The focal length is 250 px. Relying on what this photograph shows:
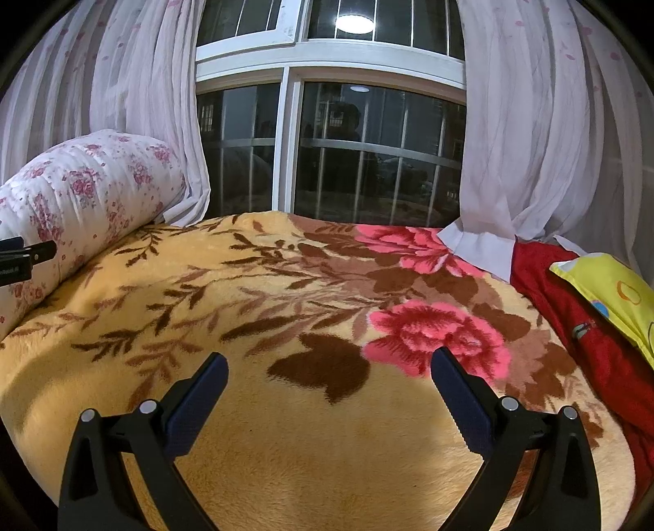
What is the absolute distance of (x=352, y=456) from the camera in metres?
0.16

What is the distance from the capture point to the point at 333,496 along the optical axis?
12.6cm

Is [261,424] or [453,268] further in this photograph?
[453,268]

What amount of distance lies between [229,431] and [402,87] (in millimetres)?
676

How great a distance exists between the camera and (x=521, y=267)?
0.41 metres

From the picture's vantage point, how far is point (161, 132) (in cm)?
50.3

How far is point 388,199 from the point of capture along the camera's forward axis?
26.70 inches

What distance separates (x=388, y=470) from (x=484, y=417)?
5.13 inches

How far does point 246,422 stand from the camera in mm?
181

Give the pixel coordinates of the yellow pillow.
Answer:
(613, 294)

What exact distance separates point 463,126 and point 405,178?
9.70 inches

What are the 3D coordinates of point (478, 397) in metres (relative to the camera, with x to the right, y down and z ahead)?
(0.052, 0.040, 0.070)

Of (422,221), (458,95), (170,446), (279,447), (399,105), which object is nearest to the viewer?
(170,446)

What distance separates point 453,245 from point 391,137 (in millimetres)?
339

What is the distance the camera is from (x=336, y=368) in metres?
0.25

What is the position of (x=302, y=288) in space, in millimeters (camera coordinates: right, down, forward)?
(-41, 7, 377)

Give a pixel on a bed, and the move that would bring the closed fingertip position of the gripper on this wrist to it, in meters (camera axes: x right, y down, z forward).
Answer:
[311, 441], offset (-0.016, 0.091, 0.045)

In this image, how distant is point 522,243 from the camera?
1.437 ft

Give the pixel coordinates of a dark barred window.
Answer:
(368, 163)

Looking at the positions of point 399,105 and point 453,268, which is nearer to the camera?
point 453,268
